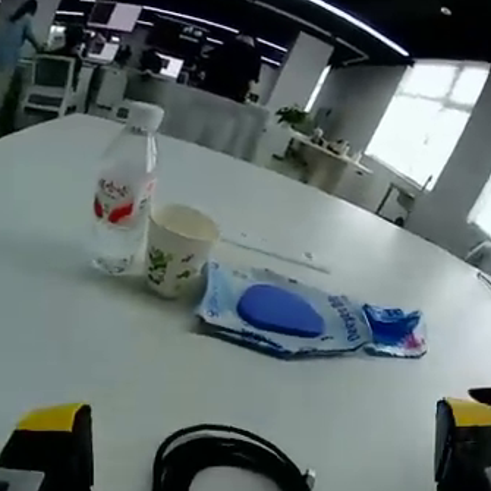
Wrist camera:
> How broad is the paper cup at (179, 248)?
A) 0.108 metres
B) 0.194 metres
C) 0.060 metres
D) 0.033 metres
C)
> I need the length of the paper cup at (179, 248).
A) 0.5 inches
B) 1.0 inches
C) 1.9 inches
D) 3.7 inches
D)
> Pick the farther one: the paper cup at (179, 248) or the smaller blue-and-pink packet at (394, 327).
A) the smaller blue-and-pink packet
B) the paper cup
A)
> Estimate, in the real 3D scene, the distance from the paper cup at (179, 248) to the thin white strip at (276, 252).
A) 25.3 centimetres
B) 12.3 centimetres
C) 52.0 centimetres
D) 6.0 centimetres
A)
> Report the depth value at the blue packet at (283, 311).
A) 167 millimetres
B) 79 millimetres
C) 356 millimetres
C)
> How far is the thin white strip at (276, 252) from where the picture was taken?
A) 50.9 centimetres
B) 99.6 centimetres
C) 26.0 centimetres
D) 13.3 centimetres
A)
